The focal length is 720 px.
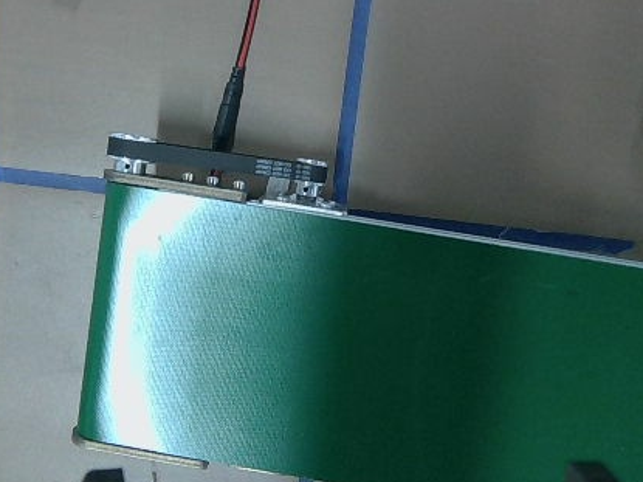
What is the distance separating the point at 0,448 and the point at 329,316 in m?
0.264

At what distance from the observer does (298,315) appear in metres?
0.393

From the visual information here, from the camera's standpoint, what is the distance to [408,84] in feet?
1.463

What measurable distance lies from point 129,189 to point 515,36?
248mm

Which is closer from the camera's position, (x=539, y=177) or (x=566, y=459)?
(x=566, y=459)

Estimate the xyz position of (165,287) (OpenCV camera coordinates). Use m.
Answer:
(-0.086, 0.026, 0.391)

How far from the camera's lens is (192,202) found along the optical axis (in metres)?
0.385

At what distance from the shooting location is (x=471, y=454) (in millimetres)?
400

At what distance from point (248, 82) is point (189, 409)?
201mm

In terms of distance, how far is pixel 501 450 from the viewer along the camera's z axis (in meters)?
0.400

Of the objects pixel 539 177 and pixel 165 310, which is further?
pixel 539 177

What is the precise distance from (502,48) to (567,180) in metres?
0.091

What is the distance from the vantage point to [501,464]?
400mm

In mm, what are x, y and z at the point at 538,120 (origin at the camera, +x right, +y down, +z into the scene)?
(133, -74, 448)

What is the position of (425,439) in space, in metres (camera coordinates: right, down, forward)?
(0.056, 0.108, 0.400)

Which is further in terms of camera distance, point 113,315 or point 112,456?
point 112,456

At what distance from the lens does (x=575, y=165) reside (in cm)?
45.2

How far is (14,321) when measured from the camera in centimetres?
47.3

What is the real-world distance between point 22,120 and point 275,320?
215 millimetres

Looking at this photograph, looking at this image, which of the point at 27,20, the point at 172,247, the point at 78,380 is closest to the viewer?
the point at 172,247

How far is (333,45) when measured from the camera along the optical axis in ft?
1.453

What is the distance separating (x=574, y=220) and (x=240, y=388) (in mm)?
230

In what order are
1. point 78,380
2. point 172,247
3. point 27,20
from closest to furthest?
point 172,247 < point 27,20 < point 78,380
